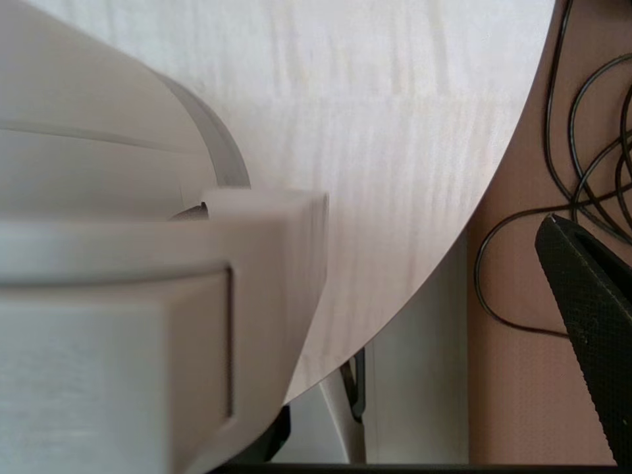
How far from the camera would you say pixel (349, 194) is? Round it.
Roughly 21 centimeters.
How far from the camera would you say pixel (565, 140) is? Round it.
Roughly 46 centimeters.
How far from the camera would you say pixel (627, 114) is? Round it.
Roughly 45 centimeters.
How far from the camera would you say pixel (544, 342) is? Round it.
Roughly 50 centimeters.
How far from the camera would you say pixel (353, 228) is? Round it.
Roughly 21 centimeters.
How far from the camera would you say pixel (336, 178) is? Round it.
Roughly 21 centimeters.
